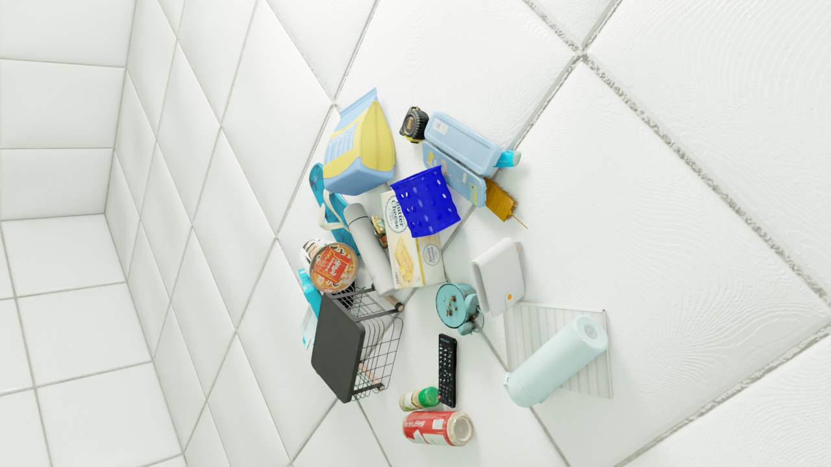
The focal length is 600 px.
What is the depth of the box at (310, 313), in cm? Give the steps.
Edge pixels: (303, 267), (307, 349)
True size across the view ≈ 20.6 cm
Size in the image = √((307 - 303)² + (349 - 267)²) = 82 px
Distance from the camera = focal length × true size / size in the image = 600 × 20.6 / 82 = 150.7 cm
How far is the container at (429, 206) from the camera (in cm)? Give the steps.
Edge pixels: (413, 174), (439, 232)
True size across the view ≈ 12.2 cm
Size in the image = √((439 - 413)² + (232 - 174)²) = 64 px
Distance from the camera = focal length × true size / size in the image = 600 × 12.2 / 64 = 114.4 cm
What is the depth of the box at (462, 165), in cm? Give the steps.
Edge pixels: (424, 128), (495, 170)
True size across the view ≈ 15.3 cm
Size in the image = √((495 - 424)² + (170 - 128)²) = 82 px
Distance from the camera = focal length × true size / size in the image = 600 × 15.3 / 82 = 112.0 cm
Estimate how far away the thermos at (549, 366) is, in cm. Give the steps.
Edge pixels: (511, 398), (601, 325)
True size across the view ≈ 18.9 cm
Size in the image = √((601 - 511)² + (398 - 325)²) = 116 px
Distance from the camera = focal length × true size / size in the image = 600 × 18.9 / 116 = 97.8 cm
